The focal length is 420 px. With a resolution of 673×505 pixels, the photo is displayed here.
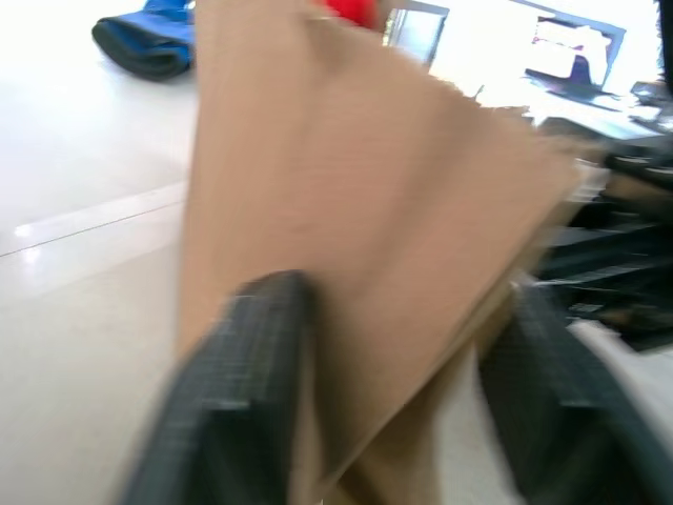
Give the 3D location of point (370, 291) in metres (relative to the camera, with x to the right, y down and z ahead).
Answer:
(0.007, 0.008, 0.080)

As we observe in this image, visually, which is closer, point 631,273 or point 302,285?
point 302,285

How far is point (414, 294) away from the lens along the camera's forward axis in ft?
0.240

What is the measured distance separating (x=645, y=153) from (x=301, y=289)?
103mm

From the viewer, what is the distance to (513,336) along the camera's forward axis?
0.066 metres

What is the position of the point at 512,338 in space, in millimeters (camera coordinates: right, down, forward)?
(28, 14, 66)

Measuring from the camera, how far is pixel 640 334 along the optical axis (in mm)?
114

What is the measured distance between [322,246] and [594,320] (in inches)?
3.34

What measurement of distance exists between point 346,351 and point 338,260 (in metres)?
0.019

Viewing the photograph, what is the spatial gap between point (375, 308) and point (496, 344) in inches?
0.87

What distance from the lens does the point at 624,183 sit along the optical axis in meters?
0.113

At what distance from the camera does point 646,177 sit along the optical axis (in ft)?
0.363

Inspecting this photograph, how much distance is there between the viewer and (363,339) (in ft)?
0.262

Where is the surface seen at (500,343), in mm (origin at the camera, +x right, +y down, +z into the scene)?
(27, 15, 68)

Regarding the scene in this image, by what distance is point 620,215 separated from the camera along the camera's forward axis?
11.5 cm

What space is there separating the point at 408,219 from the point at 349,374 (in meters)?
0.032

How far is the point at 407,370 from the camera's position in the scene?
0.073 m

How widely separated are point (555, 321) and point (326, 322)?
43 millimetres

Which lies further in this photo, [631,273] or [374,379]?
[631,273]

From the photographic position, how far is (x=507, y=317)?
2.66 inches
